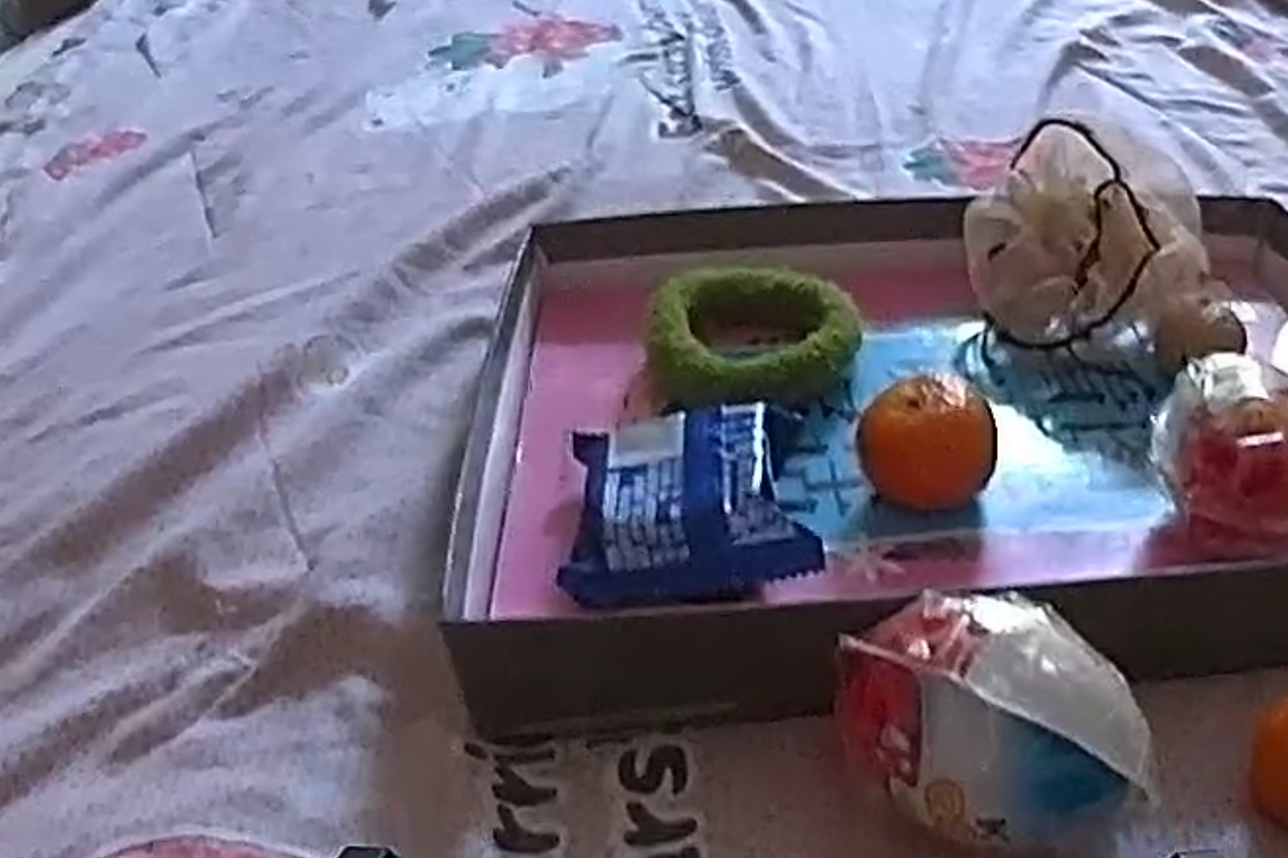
To move the view from the blue snack packet at (680, 503) over to the orange at (929, 438), should the camera pan left or right? Right
A point one quarter of the way from the orange at (929, 438) toward the blue snack packet at (680, 503) lies on which side of the orange at (929, 438), left or right? Left
